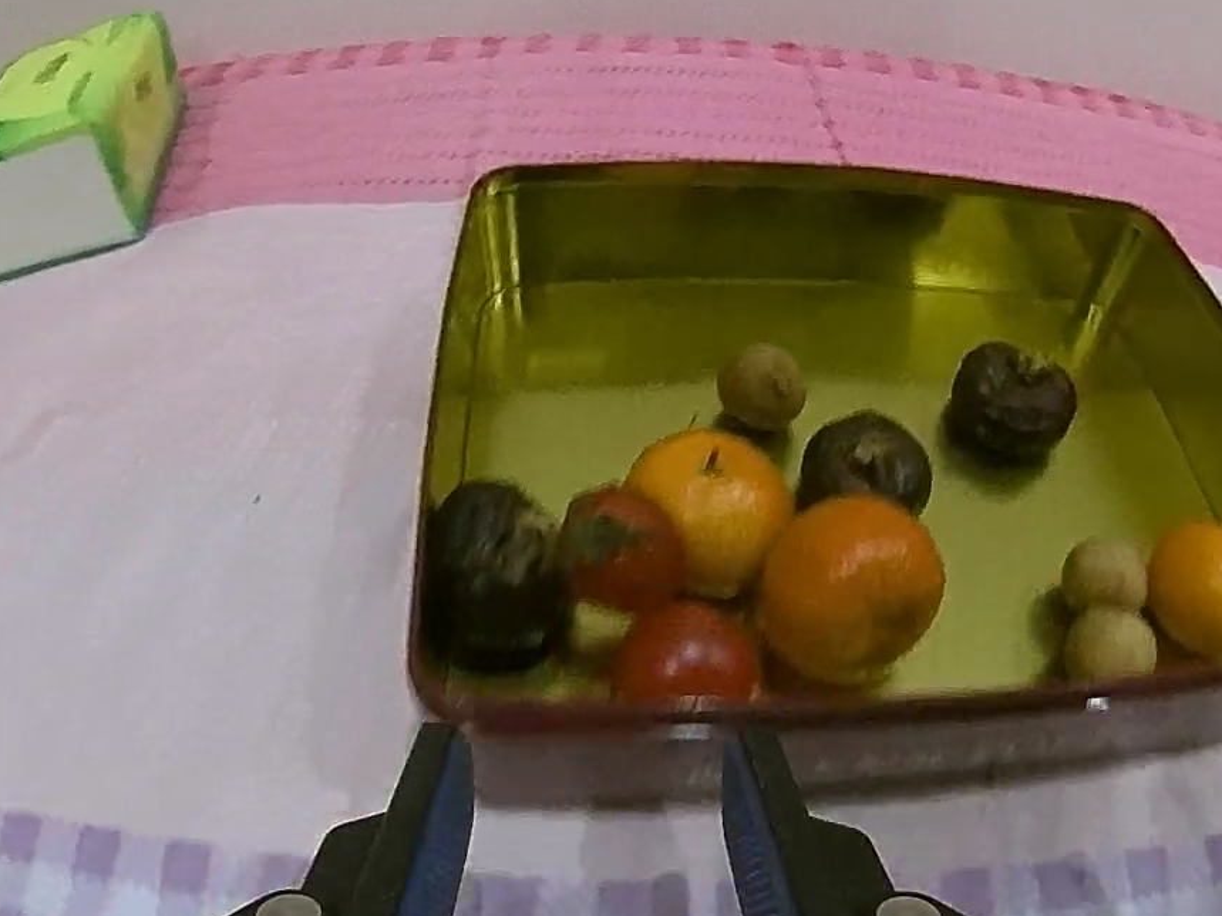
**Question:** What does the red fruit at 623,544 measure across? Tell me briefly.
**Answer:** Just about 1.1 inches.

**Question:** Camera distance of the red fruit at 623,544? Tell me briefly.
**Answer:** 6.9 inches or so.

